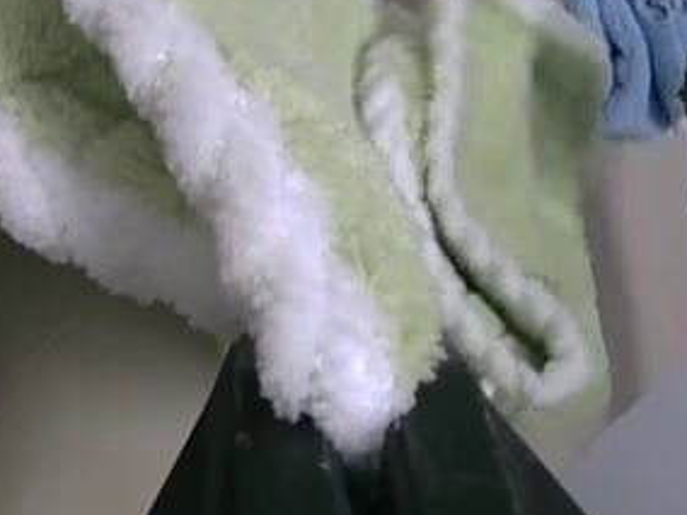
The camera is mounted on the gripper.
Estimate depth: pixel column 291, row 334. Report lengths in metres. 0.072 metres
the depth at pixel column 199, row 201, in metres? 0.081 metres
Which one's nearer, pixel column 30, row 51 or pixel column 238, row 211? pixel column 238, row 211
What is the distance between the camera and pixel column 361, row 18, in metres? 0.212 metres
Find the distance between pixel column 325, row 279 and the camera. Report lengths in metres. 0.075 metres
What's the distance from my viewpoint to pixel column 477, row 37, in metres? 0.236 metres
